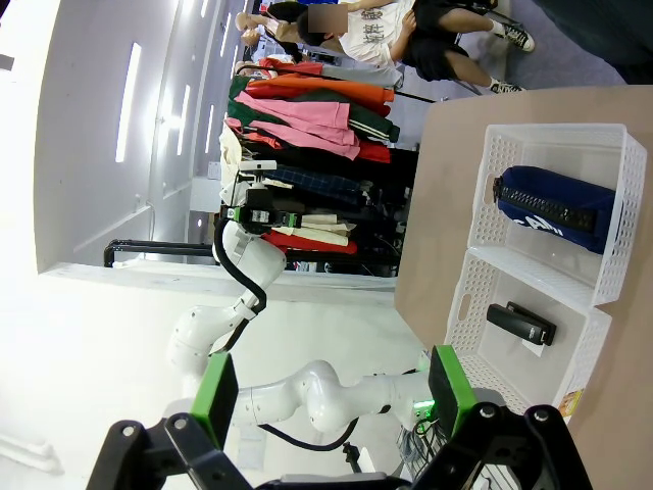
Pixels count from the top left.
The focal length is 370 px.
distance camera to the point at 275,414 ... 90.9 centimetres
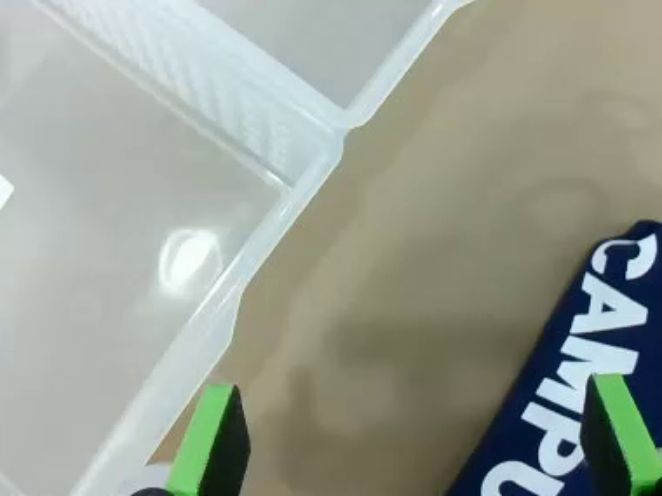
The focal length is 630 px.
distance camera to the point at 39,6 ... 26.3 centimetres
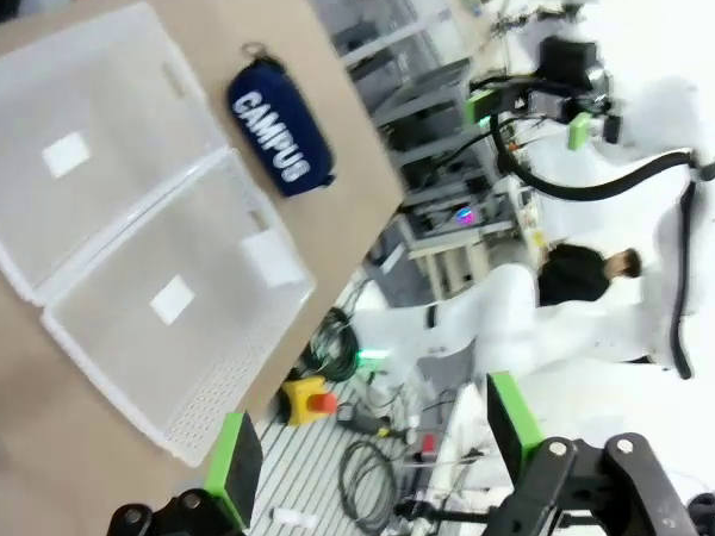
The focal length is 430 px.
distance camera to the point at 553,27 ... 36.3 centimetres
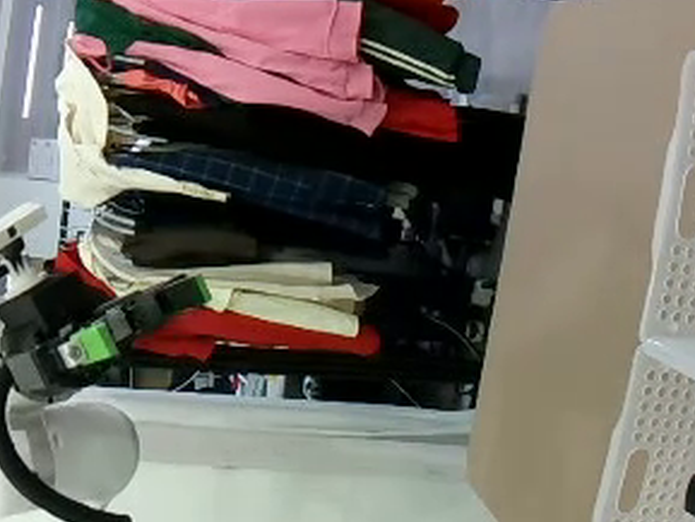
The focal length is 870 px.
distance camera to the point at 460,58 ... 194.7 centimetres
